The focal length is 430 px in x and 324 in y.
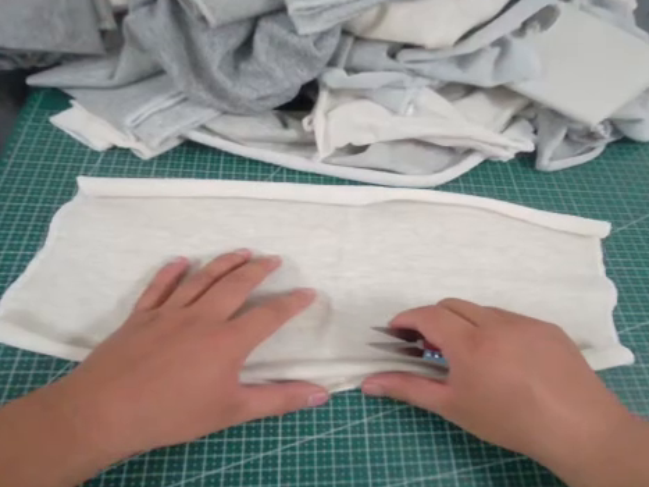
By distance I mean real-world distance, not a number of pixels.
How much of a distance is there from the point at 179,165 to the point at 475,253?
0.249m

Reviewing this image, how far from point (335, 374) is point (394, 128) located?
0.256m

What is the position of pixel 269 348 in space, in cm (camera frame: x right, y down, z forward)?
(-3.5, 8.9, 26.3)

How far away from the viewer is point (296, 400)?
9.07 inches

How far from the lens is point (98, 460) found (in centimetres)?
17.7

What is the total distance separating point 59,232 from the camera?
11.41 inches

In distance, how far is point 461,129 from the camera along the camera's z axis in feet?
1.170

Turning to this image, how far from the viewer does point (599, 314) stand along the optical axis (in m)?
0.306

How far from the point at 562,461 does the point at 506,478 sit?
0.066 m

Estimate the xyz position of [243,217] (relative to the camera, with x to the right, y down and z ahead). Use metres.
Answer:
(-0.060, -0.024, 0.320)

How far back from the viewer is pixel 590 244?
0.347 meters

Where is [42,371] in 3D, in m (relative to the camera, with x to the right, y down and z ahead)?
(-0.164, 0.099, 0.243)

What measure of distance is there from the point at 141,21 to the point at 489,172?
1.004ft

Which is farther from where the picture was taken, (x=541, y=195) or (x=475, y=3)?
(x=541, y=195)

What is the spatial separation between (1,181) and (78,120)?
0.291 feet

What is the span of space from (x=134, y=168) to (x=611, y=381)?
40.5cm

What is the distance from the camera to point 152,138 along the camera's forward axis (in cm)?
33.2

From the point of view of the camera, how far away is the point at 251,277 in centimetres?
27.2

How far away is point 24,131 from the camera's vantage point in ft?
1.151
